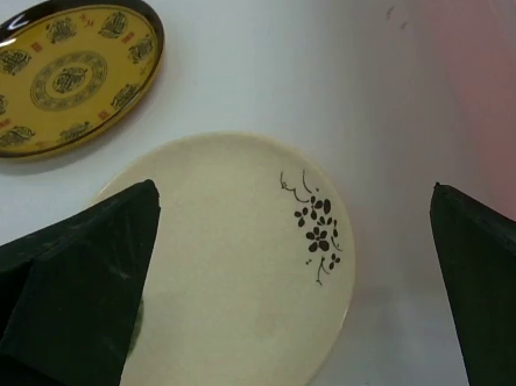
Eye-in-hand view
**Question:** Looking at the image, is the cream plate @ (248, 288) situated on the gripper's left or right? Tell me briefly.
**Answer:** Left, judging by the image.

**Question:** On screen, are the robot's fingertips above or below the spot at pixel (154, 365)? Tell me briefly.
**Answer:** The robot's fingertips appear above the spot at pixel (154, 365) in the picture.

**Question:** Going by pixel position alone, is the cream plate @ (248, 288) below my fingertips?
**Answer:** Yes.

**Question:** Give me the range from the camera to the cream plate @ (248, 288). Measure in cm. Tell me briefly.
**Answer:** Roughly 22.2 centimeters from the viewpoint.

